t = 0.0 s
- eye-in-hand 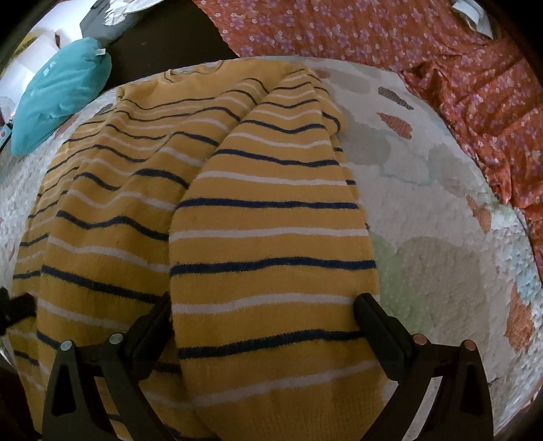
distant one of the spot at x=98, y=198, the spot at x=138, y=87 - The spot at x=138, y=87
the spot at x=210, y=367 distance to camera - 73 mm
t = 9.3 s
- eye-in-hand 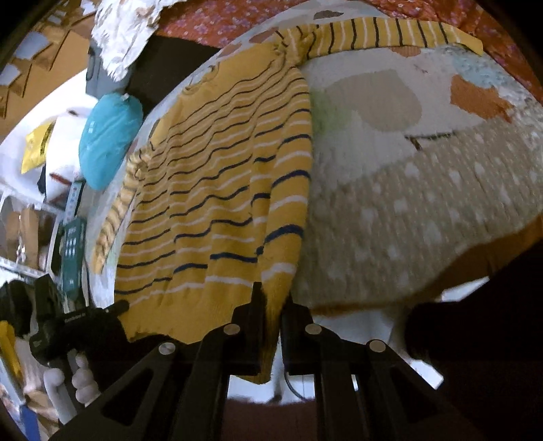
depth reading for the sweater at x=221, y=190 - 232 mm
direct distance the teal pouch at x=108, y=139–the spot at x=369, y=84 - 787 mm
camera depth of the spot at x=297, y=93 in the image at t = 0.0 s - 184 mm
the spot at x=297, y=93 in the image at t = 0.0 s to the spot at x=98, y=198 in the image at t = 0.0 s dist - 210 mm
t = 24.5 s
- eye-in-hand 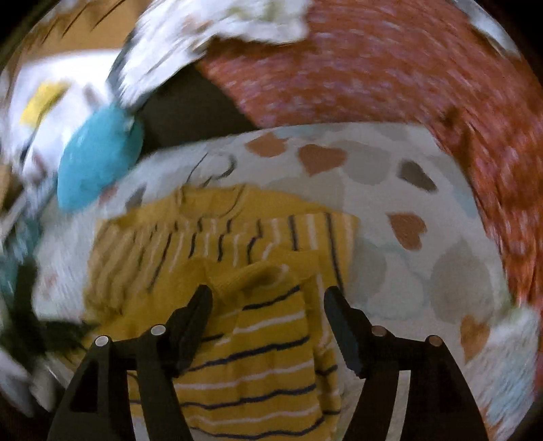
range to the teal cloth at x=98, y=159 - 411 mm
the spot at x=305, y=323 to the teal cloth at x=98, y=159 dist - 625 mm
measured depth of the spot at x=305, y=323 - 174 mm
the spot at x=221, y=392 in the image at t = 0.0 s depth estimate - 67 mm
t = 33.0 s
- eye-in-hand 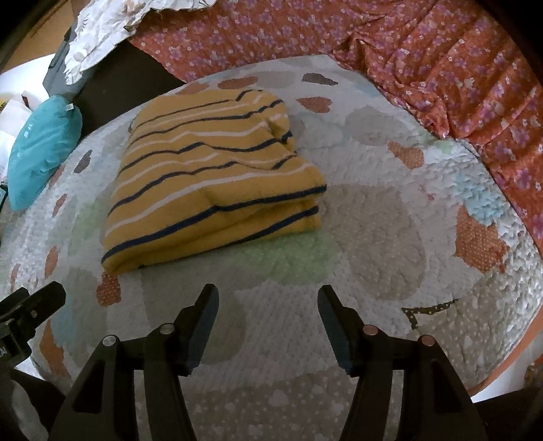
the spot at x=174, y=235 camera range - 145 mm
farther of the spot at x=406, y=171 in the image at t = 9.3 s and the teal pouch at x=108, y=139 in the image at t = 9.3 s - The teal pouch at x=108, y=139 in the image at t = 9.3 s
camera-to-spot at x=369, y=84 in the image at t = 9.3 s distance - 193 mm
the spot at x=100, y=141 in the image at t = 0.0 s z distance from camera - 133 mm
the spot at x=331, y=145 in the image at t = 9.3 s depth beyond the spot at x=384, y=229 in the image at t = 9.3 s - 40 mm
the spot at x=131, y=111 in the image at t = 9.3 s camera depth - 538 mm
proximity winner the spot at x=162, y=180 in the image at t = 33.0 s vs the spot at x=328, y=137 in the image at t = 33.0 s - The spot at x=162, y=180 in the image at t = 33.0 s
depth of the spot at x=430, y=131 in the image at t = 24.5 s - 328 mm
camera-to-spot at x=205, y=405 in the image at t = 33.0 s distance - 118 mm
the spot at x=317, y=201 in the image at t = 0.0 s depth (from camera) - 129 mm
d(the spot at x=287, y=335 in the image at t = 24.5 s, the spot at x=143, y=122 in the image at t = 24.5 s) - 665 mm
